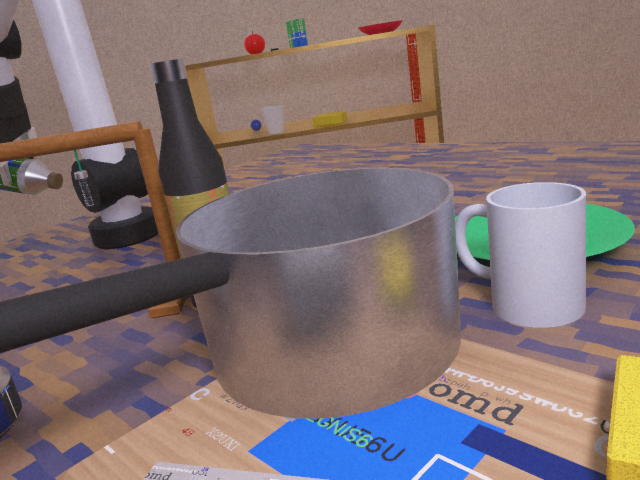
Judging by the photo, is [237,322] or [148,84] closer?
[237,322]

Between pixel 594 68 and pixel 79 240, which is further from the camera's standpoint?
pixel 594 68

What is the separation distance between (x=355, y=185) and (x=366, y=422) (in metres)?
0.221

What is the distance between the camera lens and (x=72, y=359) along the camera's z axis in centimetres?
48.2

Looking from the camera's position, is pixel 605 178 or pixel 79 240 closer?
pixel 605 178

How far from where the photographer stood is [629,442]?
25.9cm

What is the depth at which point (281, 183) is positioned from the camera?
1.613 feet

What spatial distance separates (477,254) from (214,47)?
225.1 centimetres

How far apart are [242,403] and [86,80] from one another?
1.788ft

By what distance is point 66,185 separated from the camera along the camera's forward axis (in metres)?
2.727

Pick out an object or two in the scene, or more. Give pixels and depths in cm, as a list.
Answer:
- bottle (31, 177): 99.7 cm

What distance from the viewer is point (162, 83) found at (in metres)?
0.482

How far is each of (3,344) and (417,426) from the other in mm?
225

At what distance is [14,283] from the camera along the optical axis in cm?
70.5

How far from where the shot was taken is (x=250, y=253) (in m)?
0.318

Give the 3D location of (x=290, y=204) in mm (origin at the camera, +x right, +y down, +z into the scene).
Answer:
(-27, -32, 499)

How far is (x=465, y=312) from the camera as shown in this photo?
453 mm

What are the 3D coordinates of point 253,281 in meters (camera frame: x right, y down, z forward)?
(-0.039, 0.024, 0.323)
